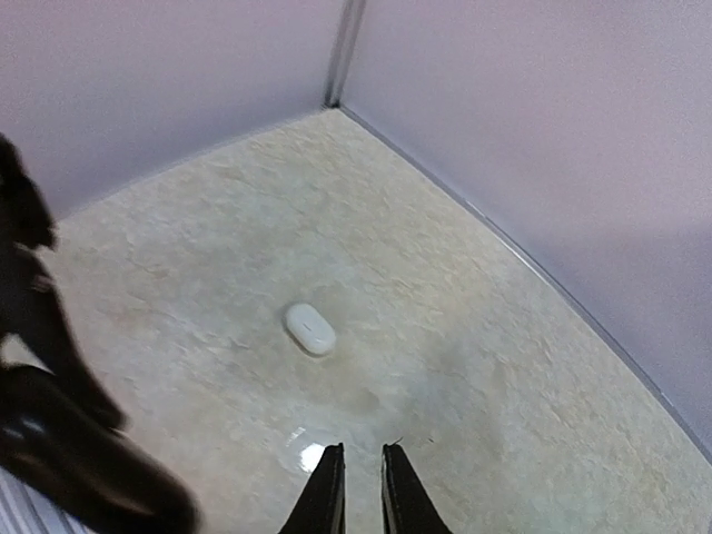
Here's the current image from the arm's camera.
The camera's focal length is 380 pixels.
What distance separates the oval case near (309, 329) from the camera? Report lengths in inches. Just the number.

16.5

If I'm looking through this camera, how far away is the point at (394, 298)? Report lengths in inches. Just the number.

19.4

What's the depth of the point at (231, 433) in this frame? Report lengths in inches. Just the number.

13.7

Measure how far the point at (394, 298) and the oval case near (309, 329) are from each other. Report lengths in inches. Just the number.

5.1

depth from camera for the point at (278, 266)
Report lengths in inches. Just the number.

18.9

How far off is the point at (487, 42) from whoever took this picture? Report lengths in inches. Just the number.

19.3

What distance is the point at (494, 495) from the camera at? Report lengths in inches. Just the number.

14.3

